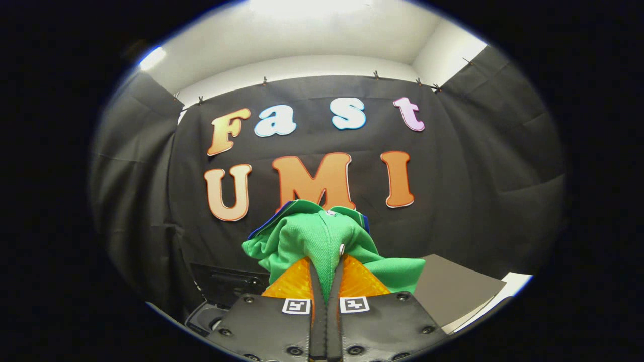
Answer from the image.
Input: Let me know the depth of the green garment seen at (315,238). In millimeters, please. Format: JSON
Output: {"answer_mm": 129}
Input: What is the depth value of point (327,164) in millimeters? Format: JSON
Output: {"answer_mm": 771}
Input: Quick one: depth of point (287,183) in millimeters? Format: JSON
Output: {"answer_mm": 759}
Input: Point (348,303) nearer to the lens than point (423,104)? Format: JSON
Output: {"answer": true}
Input: Determine the distance from point (348,303) to the green garment seen at (315,238). In millimeters, please. Format: JSON
Output: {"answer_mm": 73}
Input: What's the camera depth reading for point (243,159) in millimeters? Format: JSON
Output: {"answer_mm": 793}
Input: Depth check: which is nearer the camera, point (306,268) or point (395,72)? Format: JSON
Output: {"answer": "point (306,268)"}
Input: how far point (306,268) from point (287,183)
In millimeters, please. Format: JSON
Output: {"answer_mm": 678}
